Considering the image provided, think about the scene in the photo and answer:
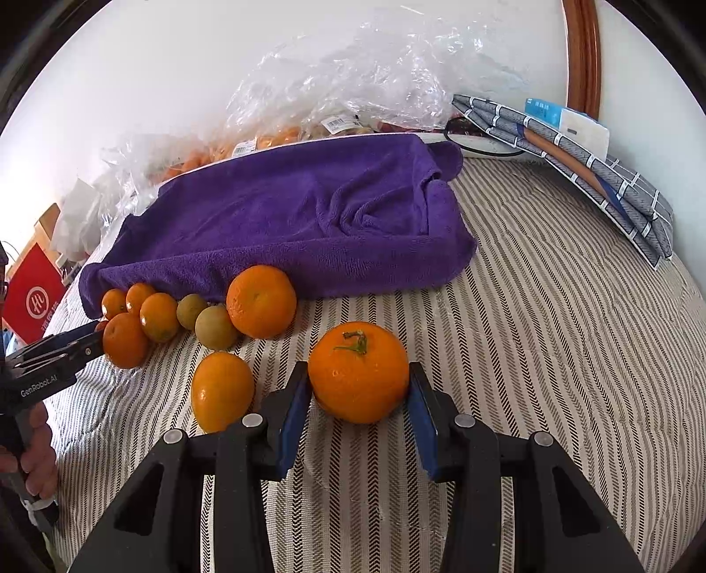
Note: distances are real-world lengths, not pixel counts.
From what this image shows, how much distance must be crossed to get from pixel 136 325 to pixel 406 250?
0.188m

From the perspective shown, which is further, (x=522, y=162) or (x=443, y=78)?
(x=522, y=162)

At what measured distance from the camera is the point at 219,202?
277mm

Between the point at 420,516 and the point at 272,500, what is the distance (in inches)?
2.49

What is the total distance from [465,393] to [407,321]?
0.051 metres

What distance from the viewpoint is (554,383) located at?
0.109m

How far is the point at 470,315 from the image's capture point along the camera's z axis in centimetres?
14.3

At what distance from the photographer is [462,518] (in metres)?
0.041

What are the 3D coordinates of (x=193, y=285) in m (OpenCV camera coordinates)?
(-0.114, -0.010, 0.164)

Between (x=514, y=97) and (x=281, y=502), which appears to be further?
(x=514, y=97)

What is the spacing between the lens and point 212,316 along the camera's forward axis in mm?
140

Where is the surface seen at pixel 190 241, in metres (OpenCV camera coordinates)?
(-0.168, -0.059, 0.232)

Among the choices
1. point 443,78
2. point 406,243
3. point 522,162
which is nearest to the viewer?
point 406,243

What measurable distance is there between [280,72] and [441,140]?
301mm

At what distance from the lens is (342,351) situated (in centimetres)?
10.0

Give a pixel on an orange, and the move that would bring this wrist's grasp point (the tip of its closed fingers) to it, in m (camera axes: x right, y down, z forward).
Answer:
[358,371], offset (-0.001, -0.011, -0.034)

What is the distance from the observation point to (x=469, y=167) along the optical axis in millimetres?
276

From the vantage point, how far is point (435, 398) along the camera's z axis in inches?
3.39
